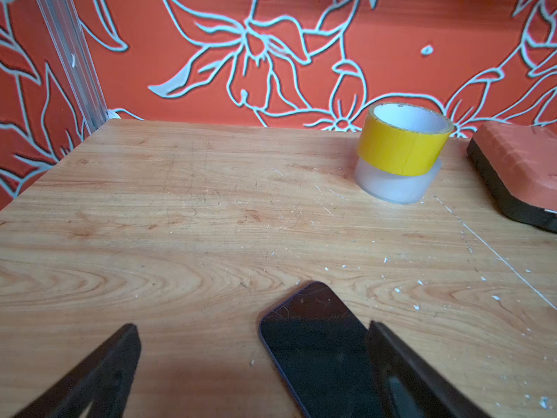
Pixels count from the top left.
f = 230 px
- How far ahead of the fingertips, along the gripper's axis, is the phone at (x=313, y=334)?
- Moving straight along its axis, the tool tip reaches the level of the phone at (x=313, y=334) after 5.4 cm.
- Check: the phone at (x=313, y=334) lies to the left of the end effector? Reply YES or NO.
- NO
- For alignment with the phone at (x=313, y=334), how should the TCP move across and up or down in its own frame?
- The alignment correction needed for the phone at (x=313, y=334) in the gripper frame is 4.8 cm right and 7.6 cm down.
